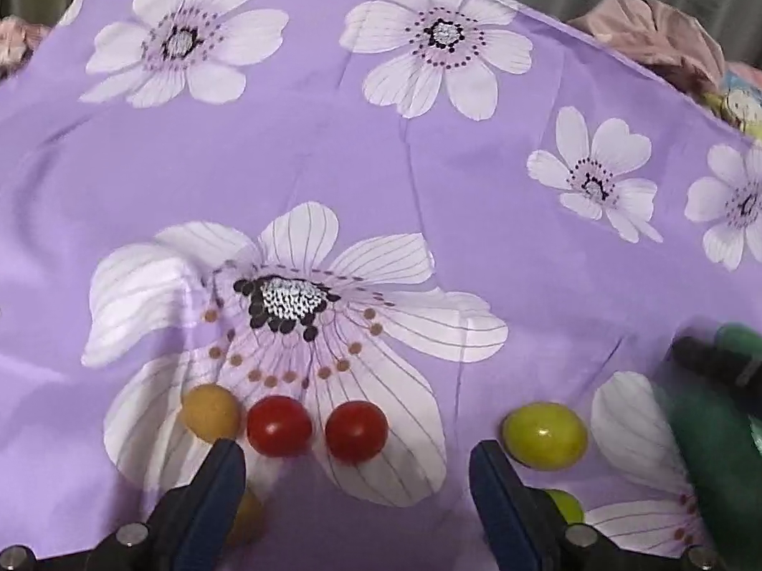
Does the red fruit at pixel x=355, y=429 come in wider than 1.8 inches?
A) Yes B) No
B
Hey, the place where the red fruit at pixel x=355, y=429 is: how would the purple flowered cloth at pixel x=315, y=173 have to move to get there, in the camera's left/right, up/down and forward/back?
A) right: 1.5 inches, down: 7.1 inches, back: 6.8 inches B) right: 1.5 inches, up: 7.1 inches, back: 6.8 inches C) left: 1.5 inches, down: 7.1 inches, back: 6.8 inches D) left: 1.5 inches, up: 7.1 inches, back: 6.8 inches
A
